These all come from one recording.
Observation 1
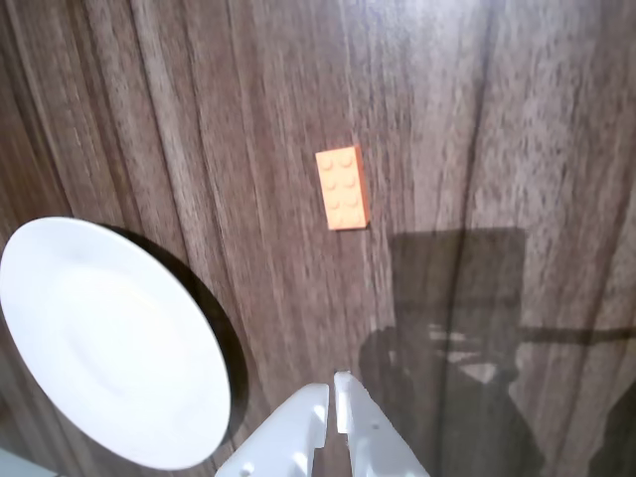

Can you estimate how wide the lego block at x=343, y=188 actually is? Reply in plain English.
About 1.9 centimeters.
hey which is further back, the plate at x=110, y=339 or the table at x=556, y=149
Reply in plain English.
It's the plate.
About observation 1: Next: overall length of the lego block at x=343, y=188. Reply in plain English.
Probably 3.5 centimeters.
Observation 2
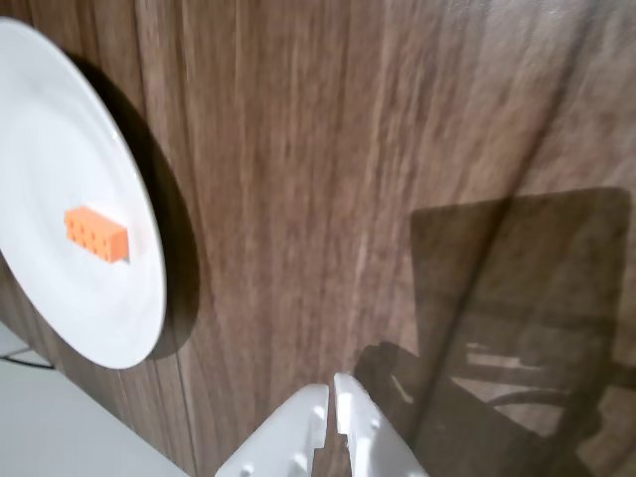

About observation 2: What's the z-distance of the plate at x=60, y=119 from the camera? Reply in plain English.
The camera is 18.7 centimeters from the plate at x=60, y=119.
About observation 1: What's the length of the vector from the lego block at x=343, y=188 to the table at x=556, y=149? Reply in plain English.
Estimated: 7.9 centimeters.
